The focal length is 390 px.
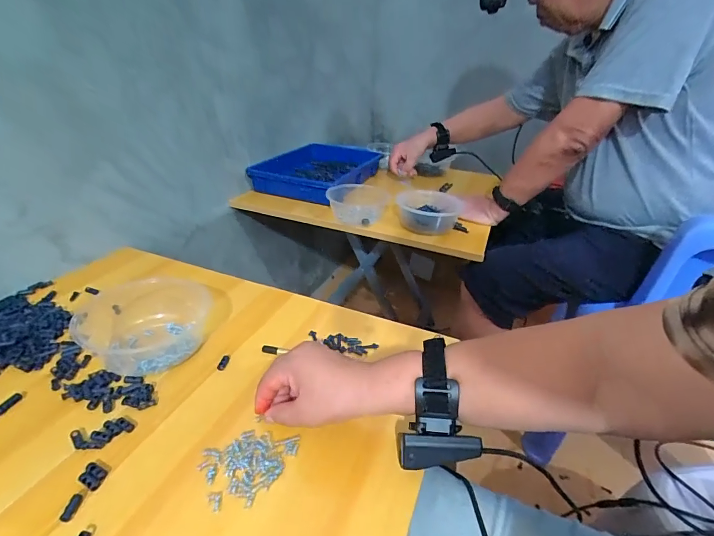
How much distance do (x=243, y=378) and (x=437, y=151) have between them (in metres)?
0.83

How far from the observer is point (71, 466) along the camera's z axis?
32.8cm

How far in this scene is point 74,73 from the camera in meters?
0.49

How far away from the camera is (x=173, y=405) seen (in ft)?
1.29

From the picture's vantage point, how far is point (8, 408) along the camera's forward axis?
37.2cm

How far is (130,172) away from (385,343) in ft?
1.59

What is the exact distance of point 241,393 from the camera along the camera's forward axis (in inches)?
16.26

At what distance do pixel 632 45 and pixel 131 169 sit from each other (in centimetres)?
79.4

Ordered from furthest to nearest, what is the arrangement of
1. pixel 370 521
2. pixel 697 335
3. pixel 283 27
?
pixel 283 27 > pixel 370 521 > pixel 697 335

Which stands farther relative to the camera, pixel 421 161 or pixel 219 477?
pixel 421 161

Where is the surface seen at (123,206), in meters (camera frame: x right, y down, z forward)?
(-0.381, -0.101, 0.629)

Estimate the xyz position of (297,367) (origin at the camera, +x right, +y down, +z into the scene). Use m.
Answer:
(-0.053, 0.089, 0.345)

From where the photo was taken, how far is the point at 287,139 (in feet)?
4.59

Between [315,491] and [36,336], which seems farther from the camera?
[36,336]

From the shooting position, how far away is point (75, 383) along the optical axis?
0.40 m

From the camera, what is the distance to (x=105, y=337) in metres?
0.46

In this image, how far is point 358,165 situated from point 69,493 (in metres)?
0.96

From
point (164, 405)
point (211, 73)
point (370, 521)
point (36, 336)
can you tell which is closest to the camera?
point (370, 521)

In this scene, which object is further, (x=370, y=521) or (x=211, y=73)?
(x=211, y=73)

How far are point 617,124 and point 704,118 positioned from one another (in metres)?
0.13

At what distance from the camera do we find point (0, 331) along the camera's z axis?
45.1cm

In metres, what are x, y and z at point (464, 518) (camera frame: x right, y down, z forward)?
(0.102, 0.238, 0.368)

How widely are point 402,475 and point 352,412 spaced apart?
0.07 meters
